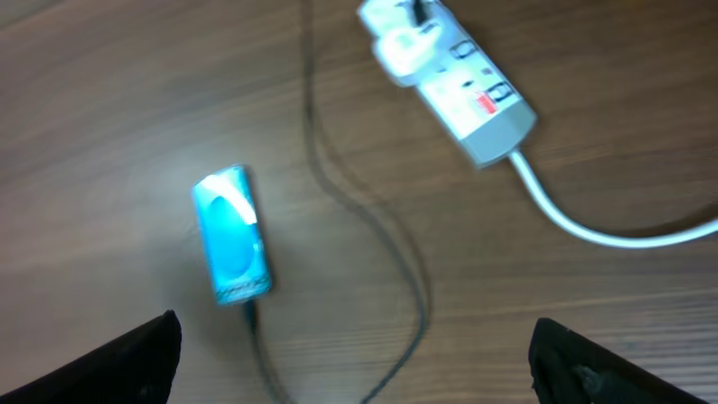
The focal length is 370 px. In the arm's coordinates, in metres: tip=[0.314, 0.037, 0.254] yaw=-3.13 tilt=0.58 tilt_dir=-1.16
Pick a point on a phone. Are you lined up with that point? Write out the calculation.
Phone: pixel (222, 198)
Spot straight below the gripper: (424, 263)
Offset right in the image ≈ -0.227 m
Offset up in the image ≈ 0.070 m
Image right, in the arm's axes = (cos(yaw), sin(yaw)) = (cos(-3.13), sin(-3.13)) = (-1.000, -0.012)
Image up, in the arm's axes = (-sin(yaw), cos(yaw)) = (0.012, -1.000)
Move = offset right × image right + offset up × image up = -0.227 × (-1.000, -0.012) + 0.070 × (0.012, -1.000) = (0.228, -0.067) m
Target = tip + move = (0.314, 0.037) + (0.228, -0.067) = (0.542, -0.030) m
Length of the move = √(0.228² + (-0.067)²) = 0.238 m
Lined up (within 0.02 m)? 0.238 ≥ 0.02, so no
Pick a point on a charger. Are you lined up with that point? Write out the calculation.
Charger: pixel (432, 60)
Spot straight below the gripper: (424, 263)
Offset right in the image ≈ 0.012 m
Offset up in the image ≈ 0.184 m
Image right, in the arm's axes = (cos(yaw), sin(yaw)) = (cos(-3.13), sin(-3.13)) = (-1.000, -0.012)
Image up, in the arm's axes = (-sin(yaw), cos(yaw)) = (0.012, -1.000)
Move = offset right × image right + offset up × image up = 0.012 × (-1.000, -0.012) + 0.184 × (0.012, -1.000) = (-0.010, -0.184) m
Target = tip + move = (0.314, 0.037) + (-0.010, -0.184) = (0.304, -0.147) m
Length of the move = √((-0.010)² + (-0.184)²) = 0.184 m
Lined up (within 0.02 m)? 0.184 ≥ 0.02, so no
